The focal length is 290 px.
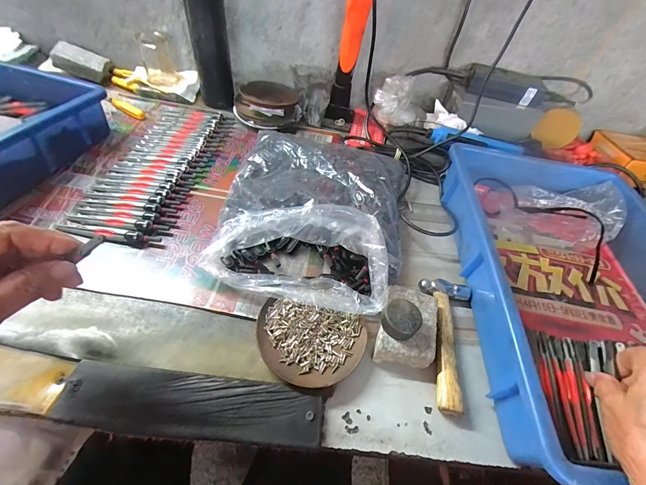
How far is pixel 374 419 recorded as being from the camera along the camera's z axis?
11.08 inches

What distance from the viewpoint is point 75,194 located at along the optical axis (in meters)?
0.41

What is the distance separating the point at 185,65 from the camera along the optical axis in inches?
24.14

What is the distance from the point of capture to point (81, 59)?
56.4cm

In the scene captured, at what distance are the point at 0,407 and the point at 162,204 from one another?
0.25 metres

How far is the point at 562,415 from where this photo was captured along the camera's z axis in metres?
0.27

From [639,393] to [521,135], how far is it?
0.52 m

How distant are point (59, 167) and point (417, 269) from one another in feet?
1.73

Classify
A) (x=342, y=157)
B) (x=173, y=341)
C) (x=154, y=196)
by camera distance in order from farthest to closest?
(x=342, y=157), (x=154, y=196), (x=173, y=341)

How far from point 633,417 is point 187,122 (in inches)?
26.37

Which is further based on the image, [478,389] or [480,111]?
[480,111]

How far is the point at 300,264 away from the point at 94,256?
24.4cm

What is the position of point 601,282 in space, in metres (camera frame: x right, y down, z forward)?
(0.405, 0.057, 0.427)

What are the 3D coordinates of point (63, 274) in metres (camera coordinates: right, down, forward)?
(-0.182, 0.023, 0.206)

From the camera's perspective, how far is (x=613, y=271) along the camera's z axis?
0.44 meters

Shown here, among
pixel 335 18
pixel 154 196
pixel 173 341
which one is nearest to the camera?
pixel 173 341

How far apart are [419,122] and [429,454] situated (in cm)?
54.9

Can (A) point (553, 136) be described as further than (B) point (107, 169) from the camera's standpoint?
Yes

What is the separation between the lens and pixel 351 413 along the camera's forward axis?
28.2 centimetres

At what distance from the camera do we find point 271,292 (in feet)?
1.08

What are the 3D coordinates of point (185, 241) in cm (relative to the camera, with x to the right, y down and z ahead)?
(-17.9, -0.1, 38.3)

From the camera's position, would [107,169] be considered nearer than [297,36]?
Yes

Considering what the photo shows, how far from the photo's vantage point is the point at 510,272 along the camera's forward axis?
0.41 metres
